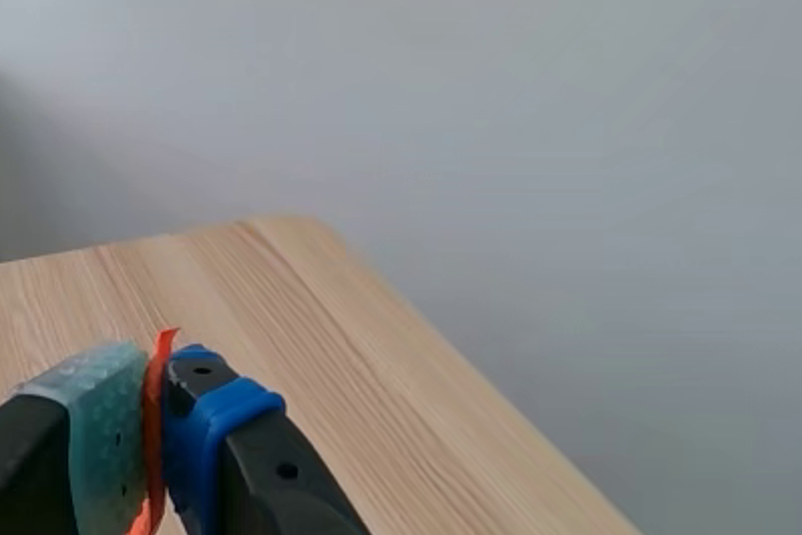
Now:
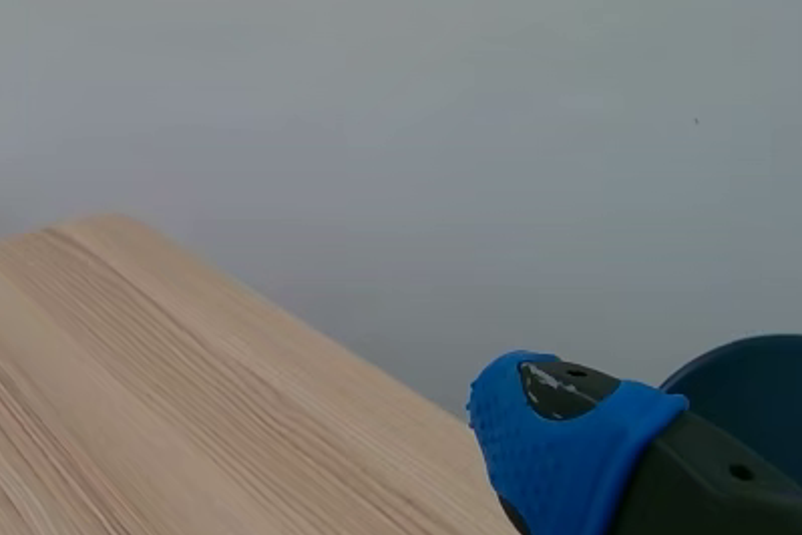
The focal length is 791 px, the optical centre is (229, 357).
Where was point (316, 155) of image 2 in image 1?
[514, 176]
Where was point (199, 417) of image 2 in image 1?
[362, 452]
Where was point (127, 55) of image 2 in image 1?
[342, 50]
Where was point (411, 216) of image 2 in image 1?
[601, 251]
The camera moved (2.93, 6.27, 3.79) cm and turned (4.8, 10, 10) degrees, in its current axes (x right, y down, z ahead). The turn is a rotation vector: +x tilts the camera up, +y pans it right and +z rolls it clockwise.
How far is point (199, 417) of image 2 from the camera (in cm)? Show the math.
Same point in image 1: (362, 452)
Lens distortion: small
Without the rotation = (362, 452) rotated by (-4.8, -10, -10) degrees = (244, 505)
Disparity in y = 505 - 417 = 88 px
Pixels from centre = 505 - 357 = 148 px
Depth = (focal length * move down - pixels from centre * move ahead) / disparity = (791 * 6.27 - 148 * 3.79) / 88 = (4959.57 - 560.92) / 88 = 4398.65 / 88 = 50.0 cm
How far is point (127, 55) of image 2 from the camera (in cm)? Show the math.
Same point in image 1: (342, 50)
Lens distortion: small
Without the rotation = (342, 50) rotated by (-4.8, -10, -10) degrees = (155, 122)
Disparity in y = 122 - 55 = 67 px
Pixels from centre = 122 - 357 = -235 px
Depth = (focal length * move down - pixels from centre * move ahead) / disparity = (791 * 6.27 - (-235) * 3.79) / 67 = (4959.57 - (-890.65)) / 67 = 5850.22 / 67 = 87.3 cm
